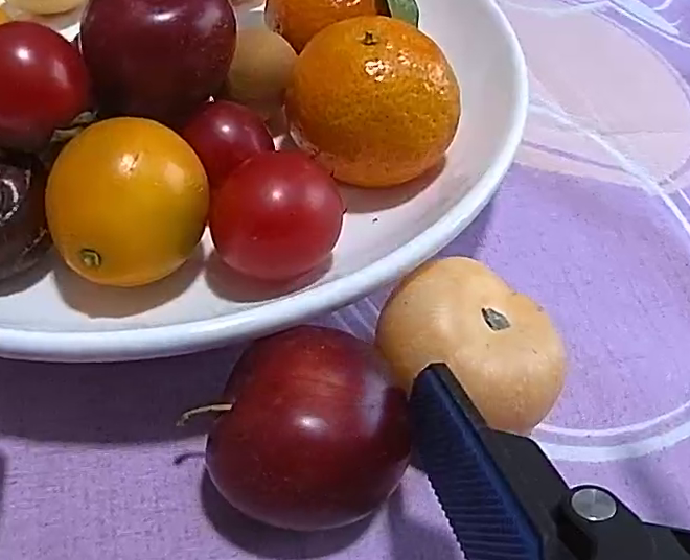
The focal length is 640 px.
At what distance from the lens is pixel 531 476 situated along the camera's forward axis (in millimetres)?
90

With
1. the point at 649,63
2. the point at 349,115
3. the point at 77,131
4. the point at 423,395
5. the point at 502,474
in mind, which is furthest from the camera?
the point at 649,63

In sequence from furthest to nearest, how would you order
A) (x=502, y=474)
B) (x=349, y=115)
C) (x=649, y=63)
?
(x=649, y=63), (x=349, y=115), (x=502, y=474)

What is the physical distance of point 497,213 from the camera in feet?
0.654

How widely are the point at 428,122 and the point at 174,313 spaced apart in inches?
3.15

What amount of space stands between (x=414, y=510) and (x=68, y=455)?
0.257 feet

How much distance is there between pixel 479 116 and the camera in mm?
186

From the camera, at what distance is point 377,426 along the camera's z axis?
117 millimetres

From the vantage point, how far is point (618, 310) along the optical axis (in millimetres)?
182

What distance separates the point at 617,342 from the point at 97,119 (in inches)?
6.06

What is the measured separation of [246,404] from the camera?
11.5 centimetres

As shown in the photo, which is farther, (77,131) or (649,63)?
(649,63)

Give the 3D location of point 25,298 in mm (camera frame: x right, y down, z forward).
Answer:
(-77, 6, 143)

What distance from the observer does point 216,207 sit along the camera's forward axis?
0.142 meters

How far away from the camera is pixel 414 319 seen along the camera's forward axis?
5.25 inches

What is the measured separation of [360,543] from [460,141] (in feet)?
0.371

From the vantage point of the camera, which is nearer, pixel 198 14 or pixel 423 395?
pixel 423 395

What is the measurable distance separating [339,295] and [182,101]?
0.067 m

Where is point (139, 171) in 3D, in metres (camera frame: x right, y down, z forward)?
(-0.044, -0.023, 0.131)

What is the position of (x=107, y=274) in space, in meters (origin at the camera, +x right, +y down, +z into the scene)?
(-0.051, -0.001, 0.133)

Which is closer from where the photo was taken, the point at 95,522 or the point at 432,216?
the point at 95,522

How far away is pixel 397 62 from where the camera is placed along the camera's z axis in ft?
0.520

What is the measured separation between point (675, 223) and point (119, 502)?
0.197 meters
